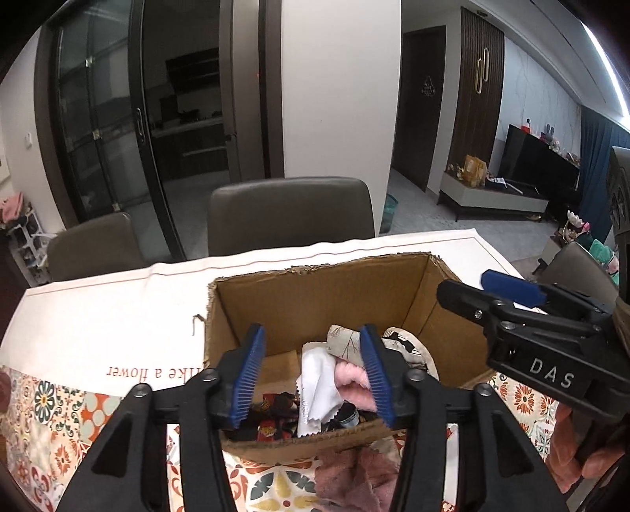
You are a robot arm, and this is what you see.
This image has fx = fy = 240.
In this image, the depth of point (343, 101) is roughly ninety-five centimetres.
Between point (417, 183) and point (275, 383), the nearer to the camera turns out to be point (275, 383).
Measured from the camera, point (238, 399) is seven centimetres away.
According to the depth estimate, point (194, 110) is two hundred forty-four centimetres from the camera.
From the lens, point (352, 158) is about one hundred sixteen centimetres away.
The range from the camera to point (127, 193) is one hundred eleven centimetres.
